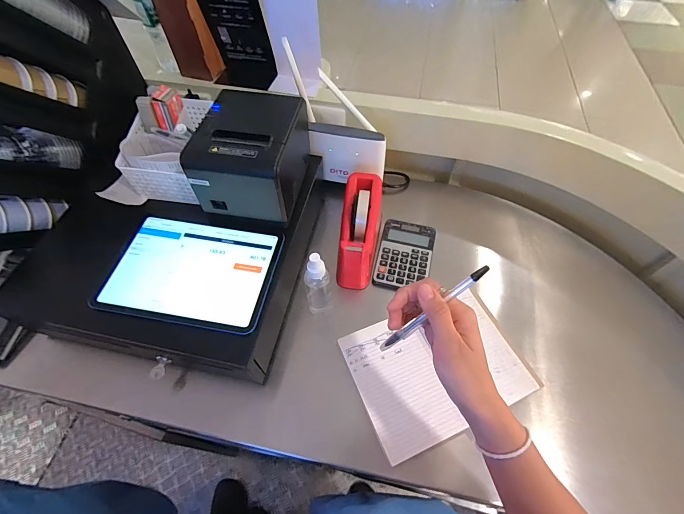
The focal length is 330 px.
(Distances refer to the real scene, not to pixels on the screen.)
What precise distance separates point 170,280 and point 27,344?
304 millimetres

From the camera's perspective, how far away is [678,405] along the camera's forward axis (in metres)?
0.553

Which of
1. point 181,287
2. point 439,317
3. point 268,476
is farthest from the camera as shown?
point 268,476

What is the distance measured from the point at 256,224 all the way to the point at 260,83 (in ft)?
1.281

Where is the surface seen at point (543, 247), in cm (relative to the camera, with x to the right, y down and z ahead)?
(41.2, -1.9, 67.9)

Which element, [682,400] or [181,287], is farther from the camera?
[181,287]

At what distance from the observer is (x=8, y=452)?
1142mm

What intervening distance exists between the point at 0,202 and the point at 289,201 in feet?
1.453

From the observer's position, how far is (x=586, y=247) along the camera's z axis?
0.667 m

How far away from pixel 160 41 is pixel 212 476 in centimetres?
128.1

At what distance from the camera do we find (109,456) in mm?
1178

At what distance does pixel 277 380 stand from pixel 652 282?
78.9 cm

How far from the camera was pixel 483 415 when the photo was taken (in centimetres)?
29.0

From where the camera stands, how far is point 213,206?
0.522 metres

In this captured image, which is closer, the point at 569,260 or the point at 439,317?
the point at 439,317

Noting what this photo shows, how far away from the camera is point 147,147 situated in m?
0.562

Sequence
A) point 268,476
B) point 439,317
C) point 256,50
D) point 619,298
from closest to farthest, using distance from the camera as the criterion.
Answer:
point 439,317
point 619,298
point 256,50
point 268,476

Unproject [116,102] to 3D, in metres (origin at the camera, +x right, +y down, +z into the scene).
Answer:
(-0.431, -0.294, 0.634)

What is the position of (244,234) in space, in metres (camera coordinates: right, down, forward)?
(-0.159, -0.037, 0.545)

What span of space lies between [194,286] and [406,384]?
0.625 metres

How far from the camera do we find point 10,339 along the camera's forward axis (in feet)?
1.809

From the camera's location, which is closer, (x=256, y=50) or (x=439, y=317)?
(x=439, y=317)

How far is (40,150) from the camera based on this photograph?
1.793 feet
